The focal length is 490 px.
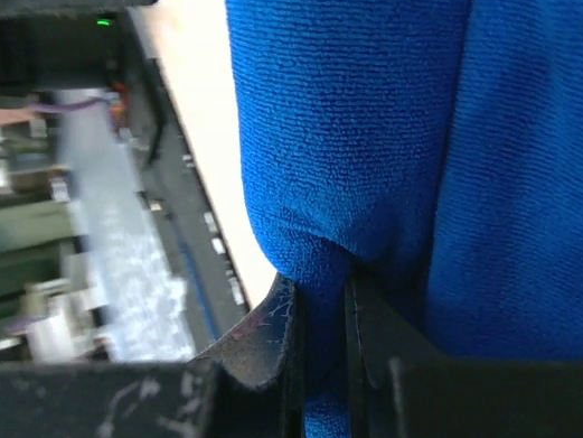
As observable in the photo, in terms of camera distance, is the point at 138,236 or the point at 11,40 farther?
the point at 138,236

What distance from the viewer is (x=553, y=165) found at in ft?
0.309

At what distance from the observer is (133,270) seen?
517 millimetres

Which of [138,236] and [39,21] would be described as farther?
[138,236]

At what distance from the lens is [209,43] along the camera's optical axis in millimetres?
262

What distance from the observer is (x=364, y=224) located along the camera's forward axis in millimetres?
113

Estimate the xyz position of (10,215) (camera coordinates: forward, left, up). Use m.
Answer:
(4.473, 2.414, 0.035)

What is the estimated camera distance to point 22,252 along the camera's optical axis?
4535 millimetres

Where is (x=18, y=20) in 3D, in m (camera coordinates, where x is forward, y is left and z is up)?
(0.350, 0.187, 0.137)

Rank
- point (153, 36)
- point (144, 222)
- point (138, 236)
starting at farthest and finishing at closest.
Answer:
point (138, 236) → point (144, 222) → point (153, 36)

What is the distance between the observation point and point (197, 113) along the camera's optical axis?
300mm

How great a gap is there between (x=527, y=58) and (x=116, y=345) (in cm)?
71.6

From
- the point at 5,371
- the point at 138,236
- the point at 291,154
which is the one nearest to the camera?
the point at 5,371

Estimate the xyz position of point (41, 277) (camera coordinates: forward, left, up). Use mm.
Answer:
(4445, 2133, -497)

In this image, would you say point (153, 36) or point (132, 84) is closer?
point (153, 36)

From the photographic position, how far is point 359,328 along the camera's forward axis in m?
0.091

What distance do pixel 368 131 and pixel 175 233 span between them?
0.291 m

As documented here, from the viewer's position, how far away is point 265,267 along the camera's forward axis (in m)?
0.262

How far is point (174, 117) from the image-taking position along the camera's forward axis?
33.8cm

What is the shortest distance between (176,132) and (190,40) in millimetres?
73

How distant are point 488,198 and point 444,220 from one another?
13mm

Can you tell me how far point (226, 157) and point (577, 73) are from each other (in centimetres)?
21.1

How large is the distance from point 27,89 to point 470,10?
34.6 cm
